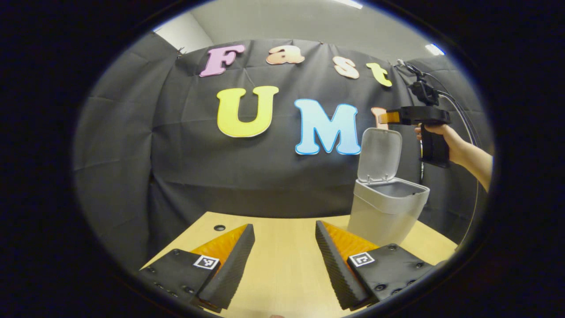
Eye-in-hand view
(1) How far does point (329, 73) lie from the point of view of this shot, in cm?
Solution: Around 61.6 cm
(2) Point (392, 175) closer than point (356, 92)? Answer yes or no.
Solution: Yes
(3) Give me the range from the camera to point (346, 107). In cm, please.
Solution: Around 64.1 cm
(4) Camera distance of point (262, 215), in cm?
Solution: Around 69.3 cm
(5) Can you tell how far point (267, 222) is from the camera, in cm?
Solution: Around 62.7 cm
